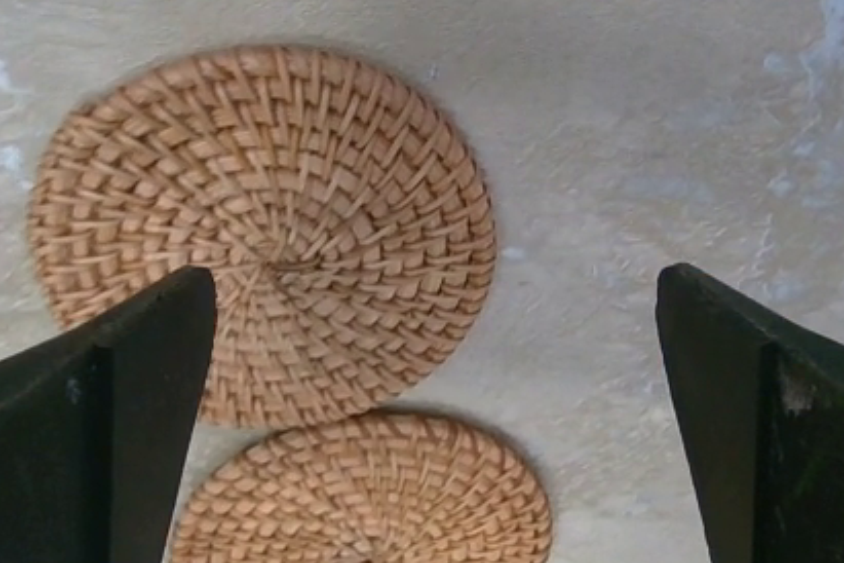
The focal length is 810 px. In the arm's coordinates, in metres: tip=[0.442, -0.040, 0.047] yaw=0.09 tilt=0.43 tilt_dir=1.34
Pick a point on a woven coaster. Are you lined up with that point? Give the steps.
Woven coaster: pixel (370, 541)
Spot straight below the gripper: (416, 203)
Gap right in the picture ~ -0.015 m
Gap up in the picture ~ -0.107 m
Picture right, in the arm's axes = (cos(yaw), sin(yaw)) = (cos(0.09), sin(0.09)) = (0.996, 0.090)
Picture up, in the arm's axes = (-sin(yaw), cos(yaw)) = (-0.090, 0.996)
Move = gap right * picture right + gap up * picture up = -0.015 * (0.996, 0.090) + (-0.107) * (-0.090, 0.996) = (-0.005, -0.108) m
Target = tip + move = (0.442, -0.040) + (-0.005, -0.108) = (0.437, -0.148) m
Distance to move = sqrt((-0.005)**2 + (-0.108)**2) = 0.108 m
Lined up (within 0.02 m)? 0.108 >= 0.02, so no
